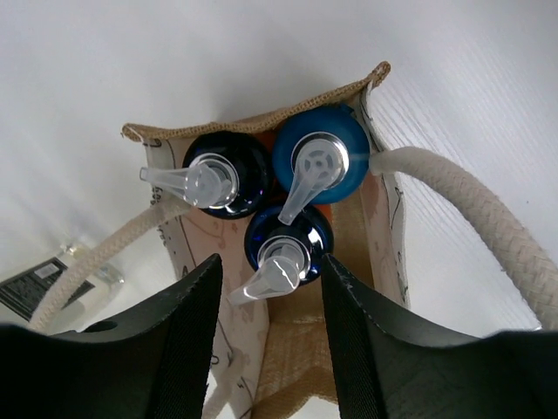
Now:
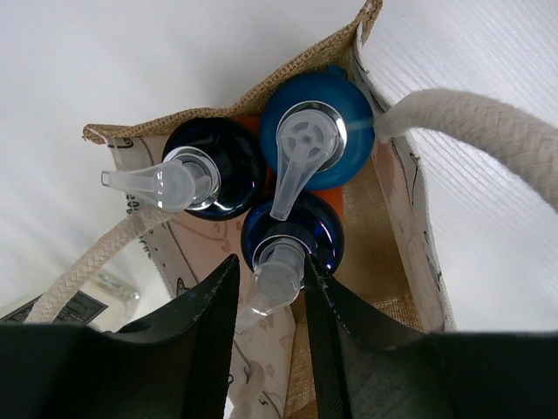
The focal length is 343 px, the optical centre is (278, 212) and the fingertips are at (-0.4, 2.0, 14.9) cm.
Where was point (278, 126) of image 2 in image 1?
[294, 148]
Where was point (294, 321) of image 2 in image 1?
[268, 320]
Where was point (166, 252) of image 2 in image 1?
[176, 242]
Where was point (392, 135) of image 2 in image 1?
[383, 171]
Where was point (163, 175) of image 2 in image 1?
[195, 177]
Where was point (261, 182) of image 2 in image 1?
[267, 191]
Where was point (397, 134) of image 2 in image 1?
[388, 172]
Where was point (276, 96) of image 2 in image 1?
[293, 122]
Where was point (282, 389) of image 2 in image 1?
[255, 377]
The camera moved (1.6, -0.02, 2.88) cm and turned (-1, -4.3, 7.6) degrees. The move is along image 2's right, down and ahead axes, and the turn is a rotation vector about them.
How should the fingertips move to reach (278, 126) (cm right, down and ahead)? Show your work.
Match in image 1: (294, 148)
Lens distortion: small
Without the rotation = (294, 148) rotated by (1, 4.3, -7.6) degrees = (311, 138)
Disparity in x = 311 - 278 = 33 px
Pixels from centre = 311 - 278 = 33 px
Depth = (focal length × move right - pixels from centre × move ahead) / disparity = (343 × 1.6 - 33 × 2.88) / 33 = (548.8 - 95.04) / 33 = 453.76 / 33 = 13.8 cm
Right of the camera = (x - centre x) × depth / focal length = (278 - 278) × 13.8 / 343 = 0.0 cm
Down from the camera = (y - centre y) × depth / focal length = (126 - 212) × 13.8 / 343 = -3.5 cm
Offset = (right, down, depth) - fingertips = (0.0, -3.5, 13.8) - (-0.4, 2.0, 14.9) = (0.4, -5.5, -1.1) cm
Between the fingers? no
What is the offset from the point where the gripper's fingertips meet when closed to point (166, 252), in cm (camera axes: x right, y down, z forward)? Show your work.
Match in image 1: (176, 242)
Lens distortion: small
Without the rotation = (176, 242) rotated by (1, 4.3, -7.6) degrees = (208, 247)
Disparity in x = 208 - 166 = 42 px
Pixels from centre = 208 - 278 = -70 px
Depth = (focal length × move right - pixels from centre × move ahead) / disparity = (343 × 1.6 - (-70) × 2.88) / 42 = (548.8 - (-201.6)) / 42 = 750.4 / 42 = 17.9 cm
Right of the camera = (x - centre x) × depth / focal length = (166 - 278) × 17.9 / 343 = -5.8 cm
Down from the camera = (y - centre y) × depth / focal length = (252 - 212) × 17.9 / 343 = 2.1 cm
Offset = (right, down, depth) - fingertips = (-5.8, 2.1, 17.9) - (-0.4, 2.0, 14.9) = (-5.4, 0.1, 3.0) cm
Between the fingers? no
